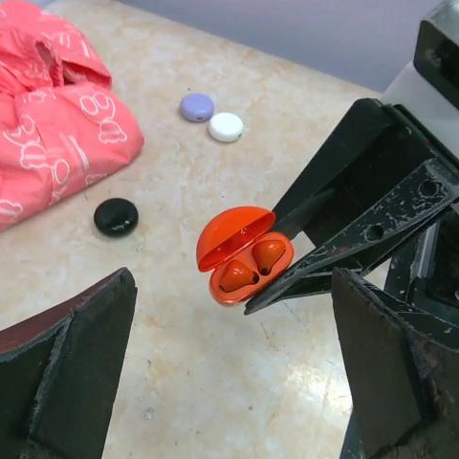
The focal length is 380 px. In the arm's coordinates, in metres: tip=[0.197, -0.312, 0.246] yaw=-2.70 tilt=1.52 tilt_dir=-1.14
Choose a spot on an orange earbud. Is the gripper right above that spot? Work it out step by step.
Orange earbud: at (238, 276)
Where the gripper would land: (218, 406)
Error right in the image: about 0.004 m
Error up in the image: about 0.017 m
Image right, in the arm's axes = (cos(yaw), sin(yaw)) = (cos(-2.70), sin(-2.70)) = (-0.904, -0.427)
Image up, in the arm's axes = (-sin(yaw), cos(yaw)) = (0.427, -0.904)
Move = error right * image right + error up * image up = 0.004 * (-0.904, -0.427) + 0.017 * (0.427, -0.904) = (0.004, -0.017) m
Target = tip + move = (0.197, -0.312) + (0.004, -0.017) = (0.201, -0.329) m
Length of the move = sqrt(0.004^2 + (-0.017)^2) = 0.017 m
Lined up (within 0.02 m)? 0.017 < 0.02, so yes
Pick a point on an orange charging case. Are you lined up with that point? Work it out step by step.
Orange charging case: at (229, 238)
Where the gripper would land: (218, 406)
Error right in the image: about -0.001 m
Error up in the image: about 0.030 m
Image right, in the arm's axes = (cos(yaw), sin(yaw)) = (cos(-2.70), sin(-2.70)) = (-0.904, -0.427)
Image up, in the arm's axes = (-sin(yaw), cos(yaw)) = (0.427, -0.904)
Move = error right * image right + error up * image up = -0.001 * (-0.904, -0.427) + 0.030 * (0.427, -0.904) = (0.014, -0.027) m
Target = tip + move = (0.197, -0.312) + (0.014, -0.027) = (0.211, -0.339) m
Length of the move = sqrt(0.014^2 + (-0.027)^2) = 0.030 m
Lined up (within 0.02 m)? 0.030 >= 0.02, so no
